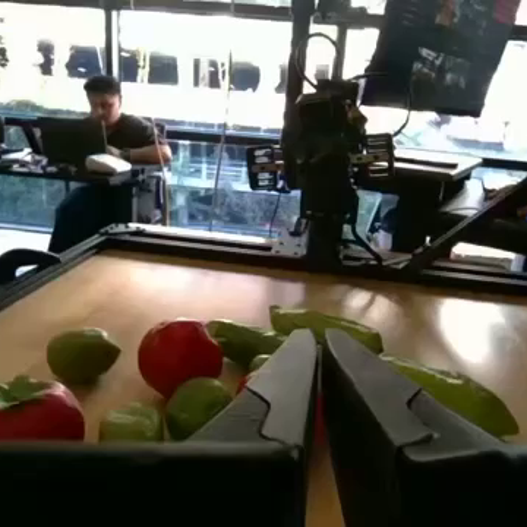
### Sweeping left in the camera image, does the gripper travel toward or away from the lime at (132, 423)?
toward

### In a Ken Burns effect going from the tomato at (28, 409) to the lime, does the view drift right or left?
right

